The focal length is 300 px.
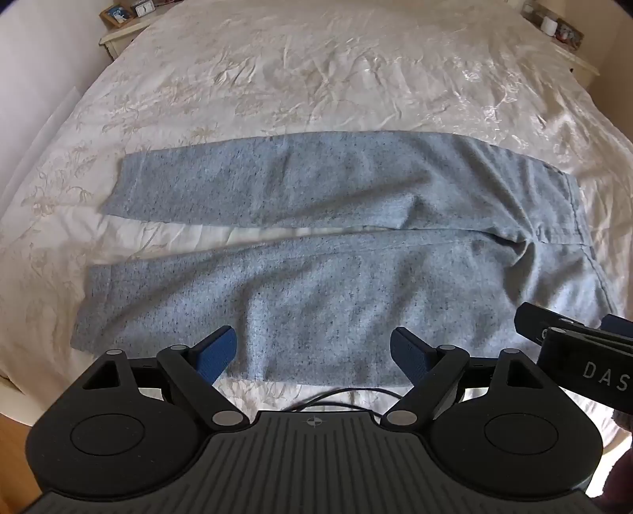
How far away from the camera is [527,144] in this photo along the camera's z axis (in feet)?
1.504

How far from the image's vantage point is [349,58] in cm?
54.4

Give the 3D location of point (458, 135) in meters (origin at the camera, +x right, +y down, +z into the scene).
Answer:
(0.230, -0.214, 0.432)

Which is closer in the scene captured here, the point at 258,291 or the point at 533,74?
the point at 258,291

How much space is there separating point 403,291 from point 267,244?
0.179m

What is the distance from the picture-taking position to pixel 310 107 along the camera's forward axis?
0.478 m

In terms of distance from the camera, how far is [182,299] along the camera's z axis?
344 millimetres

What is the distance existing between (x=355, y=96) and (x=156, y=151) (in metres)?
0.377

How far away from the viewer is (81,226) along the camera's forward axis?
0.386 metres

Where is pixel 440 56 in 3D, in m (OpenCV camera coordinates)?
(0.299, -0.523, 0.575)

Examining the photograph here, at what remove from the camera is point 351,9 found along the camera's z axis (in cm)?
67.2

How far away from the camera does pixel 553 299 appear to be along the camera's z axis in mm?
306

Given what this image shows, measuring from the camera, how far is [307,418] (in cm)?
6.2

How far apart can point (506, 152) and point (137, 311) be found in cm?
63.8

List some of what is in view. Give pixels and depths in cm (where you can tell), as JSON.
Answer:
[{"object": "cream embroidered bedspread", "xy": [316, 71], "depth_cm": 52.2}, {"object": "black cable", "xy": [360, 389]}]

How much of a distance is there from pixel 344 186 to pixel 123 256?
34.9cm

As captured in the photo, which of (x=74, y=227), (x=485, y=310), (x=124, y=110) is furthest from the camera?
(x=124, y=110)

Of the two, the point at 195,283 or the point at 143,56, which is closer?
the point at 195,283
